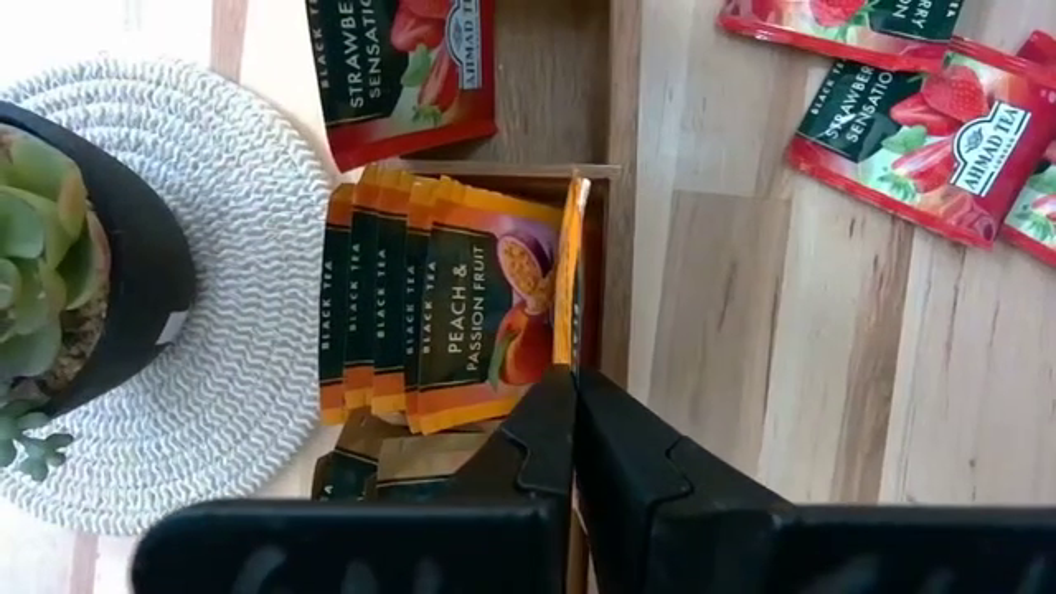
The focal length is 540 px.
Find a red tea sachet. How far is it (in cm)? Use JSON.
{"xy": [405, 50], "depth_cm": 14.9}
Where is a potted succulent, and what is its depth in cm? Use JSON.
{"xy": [96, 269], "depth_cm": 14.6}
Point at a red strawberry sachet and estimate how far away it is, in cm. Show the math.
Location: (926, 141)
Edges: (891, 212), (966, 42)
Size in the image = sqrt((966 - 891)^2 + (212 - 42)^2) = 186 px
True size ≈ 6.5 cm
Depth = focal length * true size / size in the image = 540 * 6.5 / 186 = 18.9 cm
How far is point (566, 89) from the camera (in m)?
0.196
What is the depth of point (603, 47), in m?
0.195
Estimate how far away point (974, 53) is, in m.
0.186
